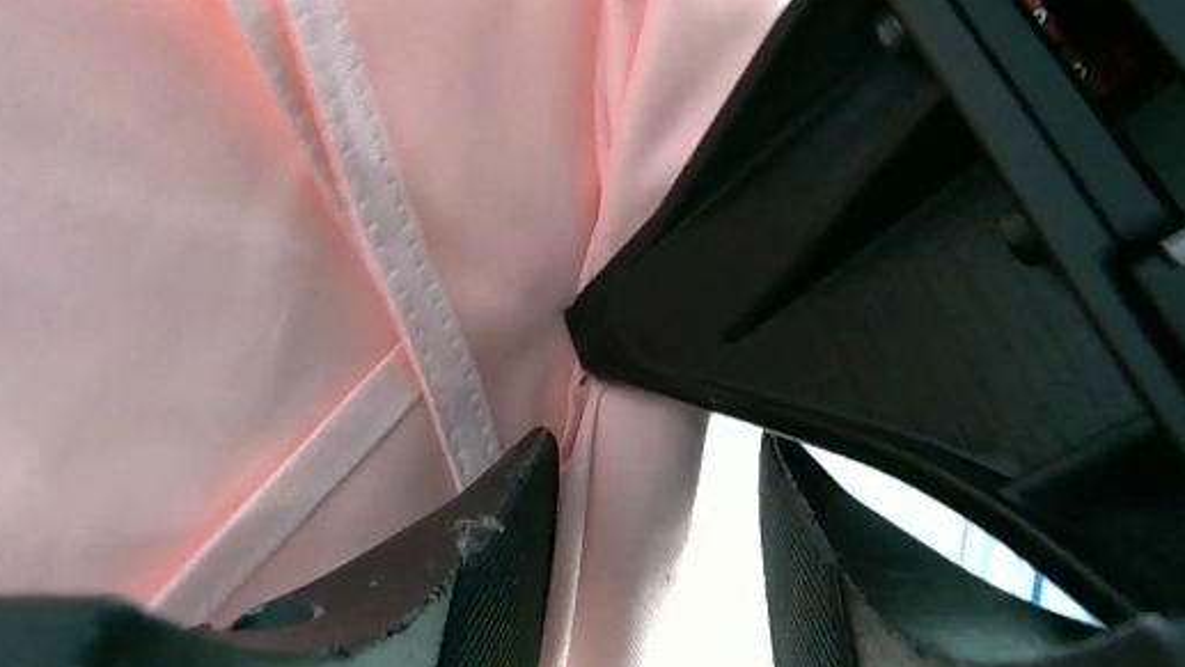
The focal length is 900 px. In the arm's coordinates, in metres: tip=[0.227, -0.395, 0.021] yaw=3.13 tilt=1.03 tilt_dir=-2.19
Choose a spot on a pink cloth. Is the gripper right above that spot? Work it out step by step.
Pink cloth: pixel (305, 74)
Going straight down, the gripper lands at: (635, 441)
Offset right in the picture ≈ -0.051 m
Offset up in the picture ≈ 0.055 m
Picture right, in the arm's axes = (cos(yaw), sin(yaw)) = (cos(3.13), sin(3.13)) = (-1.000, 0.012)
Picture up, in the arm's axes = (-sin(yaw), cos(yaw)) = (-0.012, -1.000)
Move = offset right × picture right + offset up × picture up = -0.051 × (-1.000, 0.012) + 0.055 × (-0.012, -1.000) = (0.050, -0.056) m
New position = tip + move = (0.227, -0.395) + (0.050, -0.056) = (0.277, -0.451) m
Length of the move = √(0.050² + (-0.056)²) = 0.075 m
Lined up (within 0.02 m)? 0.075 ≥ 0.02, so no
